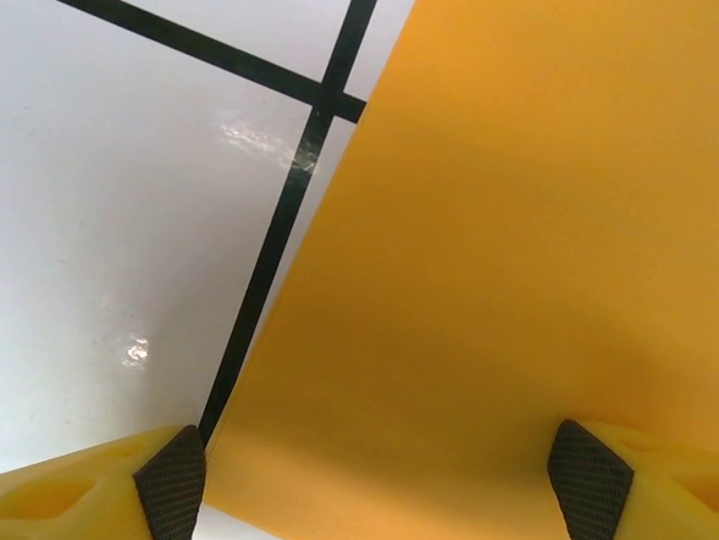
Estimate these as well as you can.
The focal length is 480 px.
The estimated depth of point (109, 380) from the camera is 95 millimeters.
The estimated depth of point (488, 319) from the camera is 88 millimeters.
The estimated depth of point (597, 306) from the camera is 86 millimeters.
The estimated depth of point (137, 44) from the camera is 82 millimeters.
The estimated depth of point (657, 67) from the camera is 77 millimeters.
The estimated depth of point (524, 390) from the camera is 90 millimeters.
